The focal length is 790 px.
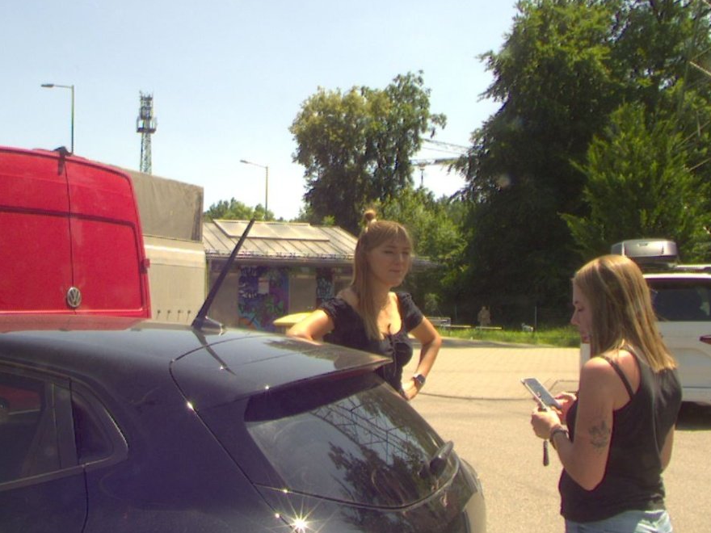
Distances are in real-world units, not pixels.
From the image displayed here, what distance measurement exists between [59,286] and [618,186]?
32123 mm

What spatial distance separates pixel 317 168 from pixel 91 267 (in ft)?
211

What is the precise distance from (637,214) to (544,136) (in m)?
23.2

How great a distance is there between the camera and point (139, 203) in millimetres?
6137

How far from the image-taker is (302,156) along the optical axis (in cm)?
6521

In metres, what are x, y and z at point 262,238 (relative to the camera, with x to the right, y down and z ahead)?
(-3.58, -1.02, 30.43)

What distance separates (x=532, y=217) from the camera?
5162 centimetres

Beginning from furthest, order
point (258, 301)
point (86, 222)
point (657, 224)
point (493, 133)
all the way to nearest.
point (493, 133) > point (657, 224) > point (258, 301) > point (86, 222)

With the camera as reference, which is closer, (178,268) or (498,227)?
(178,268)

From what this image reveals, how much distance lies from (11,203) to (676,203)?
1269 inches

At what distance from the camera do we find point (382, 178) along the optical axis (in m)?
63.0

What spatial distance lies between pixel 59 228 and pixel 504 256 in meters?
51.3

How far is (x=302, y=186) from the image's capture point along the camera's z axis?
65.3 meters

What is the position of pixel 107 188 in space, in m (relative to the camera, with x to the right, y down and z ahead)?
(-1.83, -0.56, 5.69)

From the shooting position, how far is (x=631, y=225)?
3387 centimetres

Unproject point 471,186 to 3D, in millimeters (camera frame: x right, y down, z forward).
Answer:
(7728, -5341, 57858)

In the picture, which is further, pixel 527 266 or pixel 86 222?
pixel 527 266

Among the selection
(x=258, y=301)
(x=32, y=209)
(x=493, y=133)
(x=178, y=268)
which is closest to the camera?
(x=32, y=209)

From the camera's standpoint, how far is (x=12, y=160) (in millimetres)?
4896

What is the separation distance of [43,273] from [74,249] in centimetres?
34

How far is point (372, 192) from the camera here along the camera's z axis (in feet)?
212

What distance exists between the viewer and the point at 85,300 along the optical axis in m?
5.37
